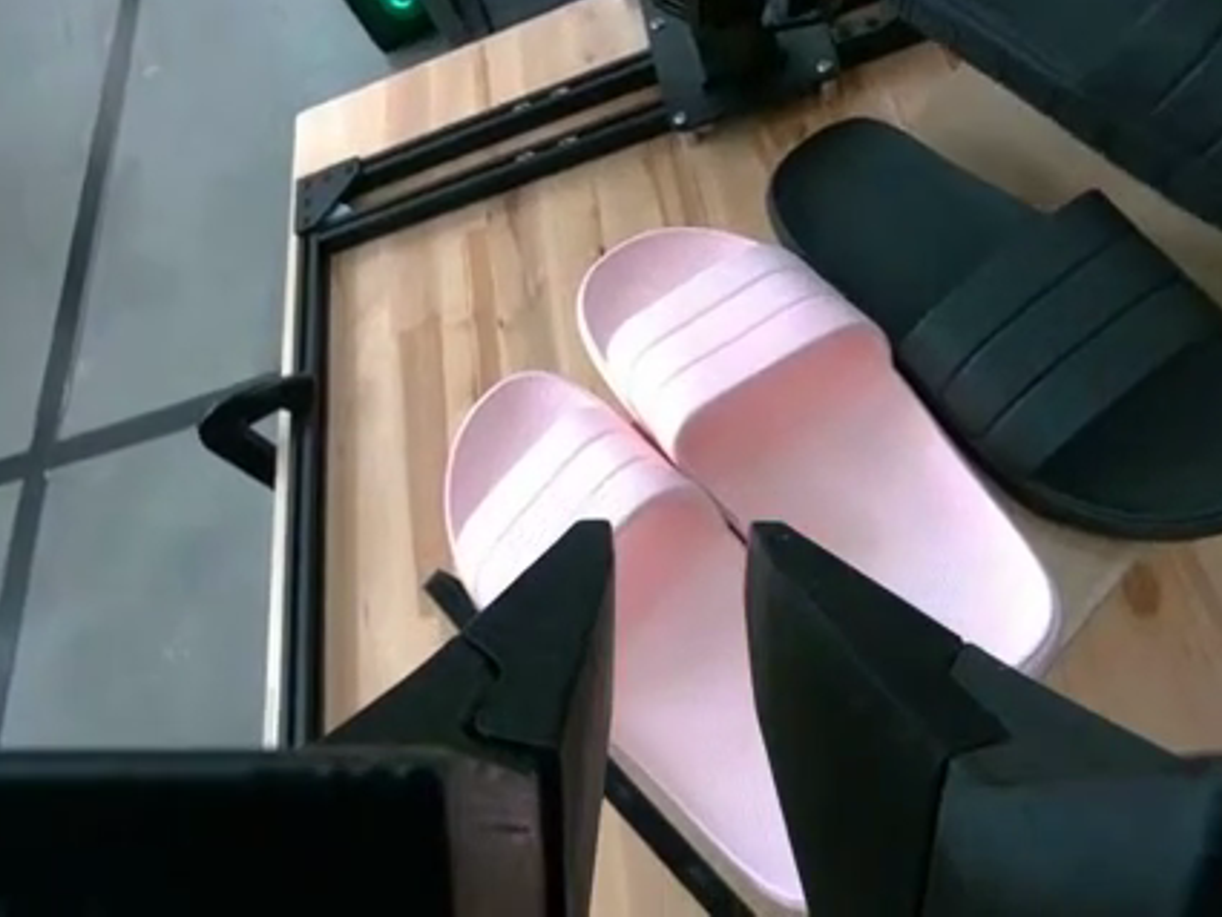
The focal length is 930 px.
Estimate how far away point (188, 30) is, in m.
2.71
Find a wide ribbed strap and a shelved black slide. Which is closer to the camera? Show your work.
Wide ribbed strap: at (754, 311), depth ~ 36.5 cm
Shelved black slide: at (1131, 424), depth ~ 32.6 cm
Depths: 32.6 < 36.5
Closer to the camera: shelved black slide
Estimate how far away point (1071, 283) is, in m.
0.33
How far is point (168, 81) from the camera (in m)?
2.62
